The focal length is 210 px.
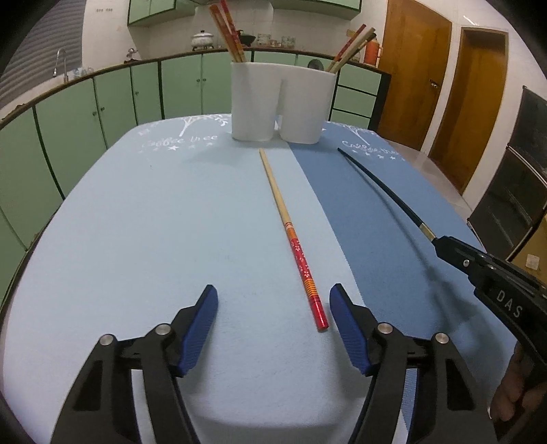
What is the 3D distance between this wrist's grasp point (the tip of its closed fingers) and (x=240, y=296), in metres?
0.022

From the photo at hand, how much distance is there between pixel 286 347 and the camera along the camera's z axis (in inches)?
4.21

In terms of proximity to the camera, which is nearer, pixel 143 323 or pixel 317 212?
pixel 143 323

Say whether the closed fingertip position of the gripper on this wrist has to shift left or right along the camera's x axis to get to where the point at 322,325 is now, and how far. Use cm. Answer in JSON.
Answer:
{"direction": "right", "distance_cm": 2.9}

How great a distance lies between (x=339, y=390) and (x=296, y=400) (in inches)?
0.98

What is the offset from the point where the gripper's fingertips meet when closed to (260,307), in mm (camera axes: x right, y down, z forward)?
(-8, 12, -7)

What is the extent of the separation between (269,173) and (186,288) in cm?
15.2

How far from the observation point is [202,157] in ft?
0.819

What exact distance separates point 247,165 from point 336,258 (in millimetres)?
154

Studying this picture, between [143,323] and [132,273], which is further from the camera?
[132,273]

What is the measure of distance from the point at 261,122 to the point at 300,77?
9.0cm

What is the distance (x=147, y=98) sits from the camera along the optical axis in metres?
1.379

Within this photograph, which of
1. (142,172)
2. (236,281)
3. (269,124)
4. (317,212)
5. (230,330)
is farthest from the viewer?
(269,124)

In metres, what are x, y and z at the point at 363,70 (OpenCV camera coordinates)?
(0.755, -1.363, 1.243)

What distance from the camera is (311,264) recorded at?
0.491 feet

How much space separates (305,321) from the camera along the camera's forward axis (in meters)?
0.119

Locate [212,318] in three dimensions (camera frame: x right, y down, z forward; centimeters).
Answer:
(-3.4, 4.8, 10.6)

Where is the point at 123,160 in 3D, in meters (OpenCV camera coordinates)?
(-0.228, -0.109, 0.244)

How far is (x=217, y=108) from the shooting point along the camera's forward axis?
5.517ft

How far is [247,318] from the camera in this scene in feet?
0.385

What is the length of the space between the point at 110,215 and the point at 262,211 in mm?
156

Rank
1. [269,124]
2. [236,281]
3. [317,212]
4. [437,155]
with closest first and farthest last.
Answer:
1. [236,281]
2. [317,212]
3. [269,124]
4. [437,155]

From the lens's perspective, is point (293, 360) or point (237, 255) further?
point (237, 255)

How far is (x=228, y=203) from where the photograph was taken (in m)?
0.190

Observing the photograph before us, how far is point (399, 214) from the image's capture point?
0.206m

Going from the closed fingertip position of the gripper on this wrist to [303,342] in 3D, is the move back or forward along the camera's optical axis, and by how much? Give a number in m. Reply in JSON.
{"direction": "back", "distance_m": 0.021}

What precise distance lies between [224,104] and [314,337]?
2039 millimetres
